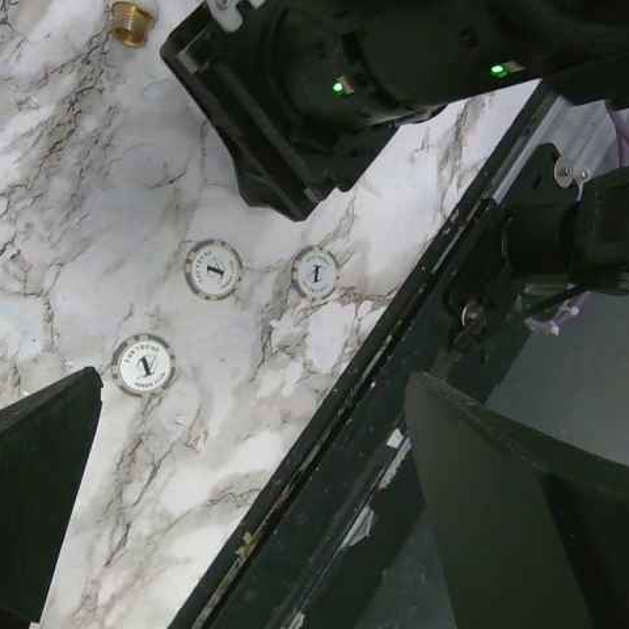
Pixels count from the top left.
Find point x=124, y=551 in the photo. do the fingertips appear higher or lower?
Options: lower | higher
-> higher
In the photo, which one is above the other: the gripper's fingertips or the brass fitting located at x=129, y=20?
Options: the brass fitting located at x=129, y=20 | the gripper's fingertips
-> the brass fitting located at x=129, y=20
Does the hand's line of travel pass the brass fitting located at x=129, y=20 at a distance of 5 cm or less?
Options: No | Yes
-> No
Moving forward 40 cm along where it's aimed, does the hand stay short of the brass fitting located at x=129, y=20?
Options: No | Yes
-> No
